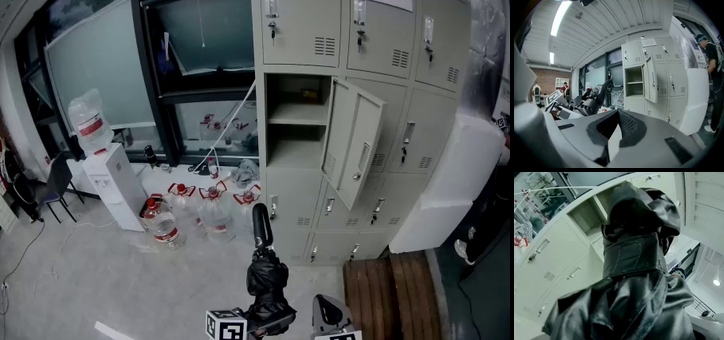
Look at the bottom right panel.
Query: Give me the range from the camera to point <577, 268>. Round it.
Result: 0.66 metres
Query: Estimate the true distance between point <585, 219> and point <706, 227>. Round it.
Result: 2.06 metres
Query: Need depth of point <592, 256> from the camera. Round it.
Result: 0.68 metres
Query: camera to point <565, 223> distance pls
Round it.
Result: 0.51 metres
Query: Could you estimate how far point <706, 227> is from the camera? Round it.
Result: 1.21 metres
